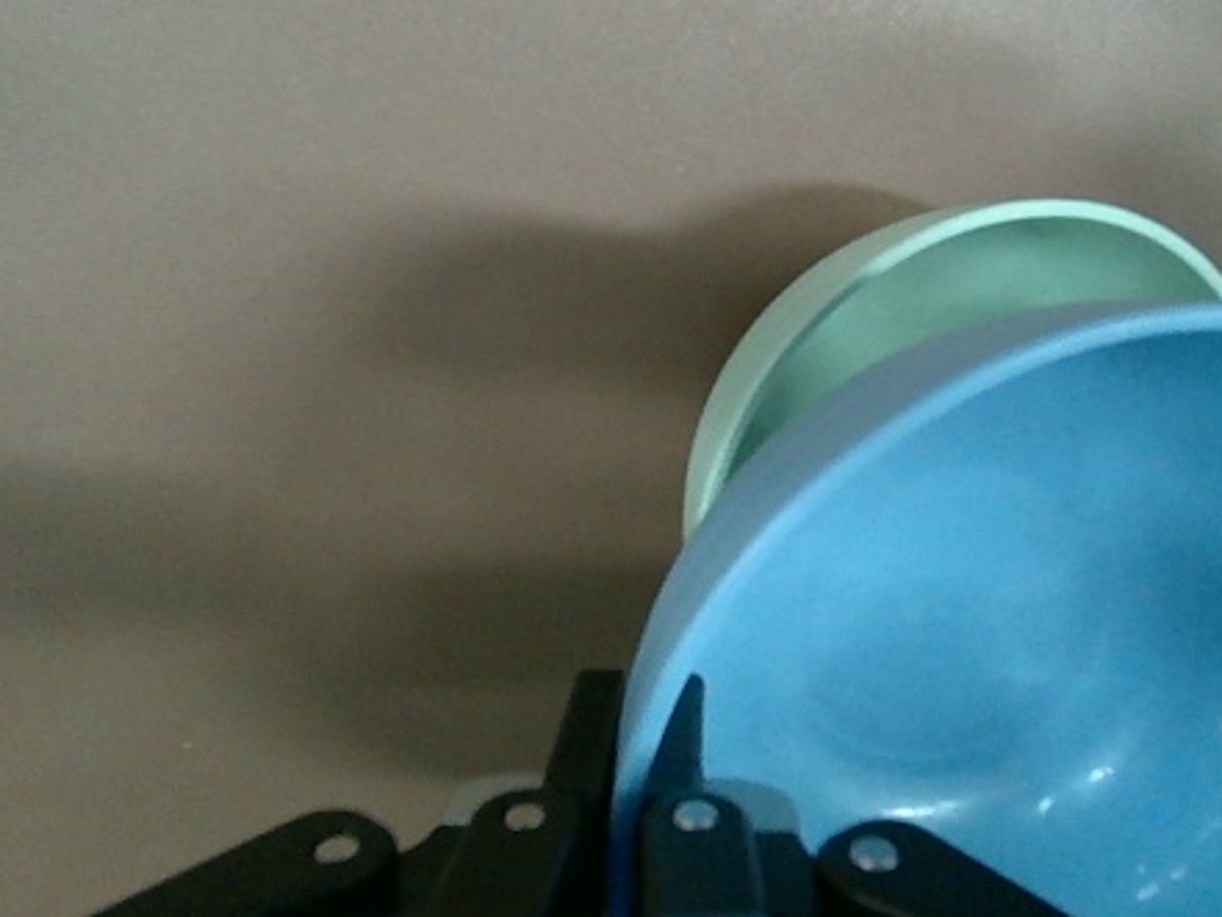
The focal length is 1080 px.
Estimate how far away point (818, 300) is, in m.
0.196
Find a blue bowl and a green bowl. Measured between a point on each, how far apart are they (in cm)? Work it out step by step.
Blue bowl: pixel (1112, 663), depth ≈ 19.0 cm
Green bowl: pixel (915, 281), depth ≈ 20.9 cm
Offset in the image plane ≈ 7.6 cm
Depth offset = 20.9 - 19.0 = 1.9 cm
Straight-line distance = √(offset in the image plane² + depth offset²) = √(7.6² + 1.9²) = 7.8 cm
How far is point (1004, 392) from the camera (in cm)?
16.3
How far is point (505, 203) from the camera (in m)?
0.218
